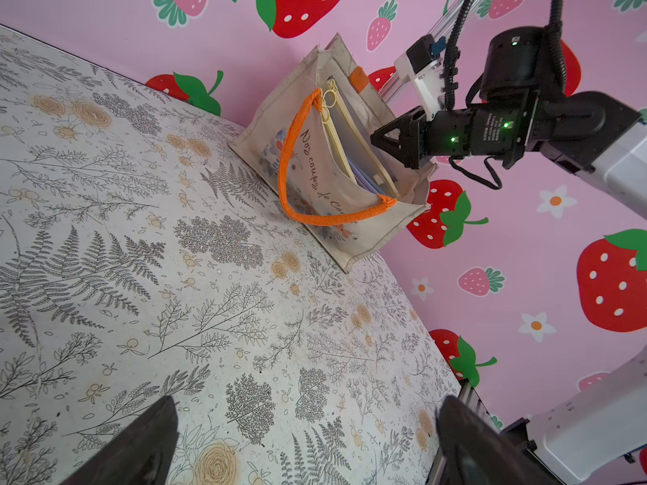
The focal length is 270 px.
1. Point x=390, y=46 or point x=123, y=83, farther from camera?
Point x=390, y=46
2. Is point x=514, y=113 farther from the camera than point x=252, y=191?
No
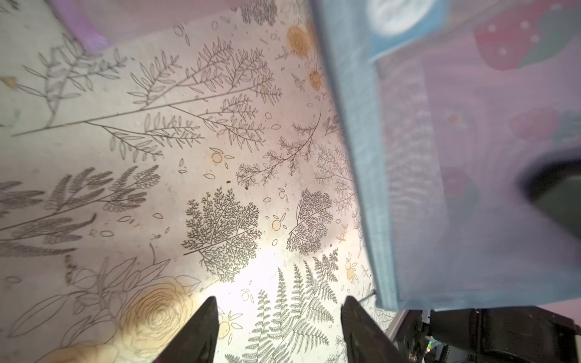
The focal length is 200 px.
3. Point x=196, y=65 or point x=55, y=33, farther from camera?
Point x=196, y=65
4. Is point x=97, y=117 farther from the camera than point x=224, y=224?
No
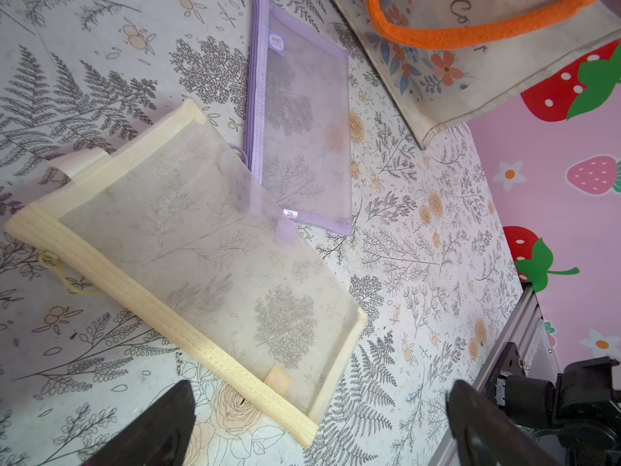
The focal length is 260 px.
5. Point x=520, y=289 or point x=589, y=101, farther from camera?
Point x=520, y=289
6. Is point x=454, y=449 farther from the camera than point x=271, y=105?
Yes
